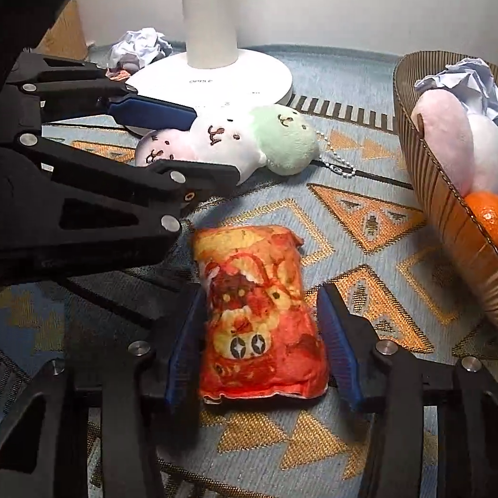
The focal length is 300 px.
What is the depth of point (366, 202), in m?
0.171
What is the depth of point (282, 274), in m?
0.119
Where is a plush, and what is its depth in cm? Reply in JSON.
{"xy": [236, 144], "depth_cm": 16.3}
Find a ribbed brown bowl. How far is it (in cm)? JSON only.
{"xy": [484, 283], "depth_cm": 7.9}
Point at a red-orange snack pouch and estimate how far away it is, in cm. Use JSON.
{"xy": [259, 307], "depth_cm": 10.7}
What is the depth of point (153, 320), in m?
0.126
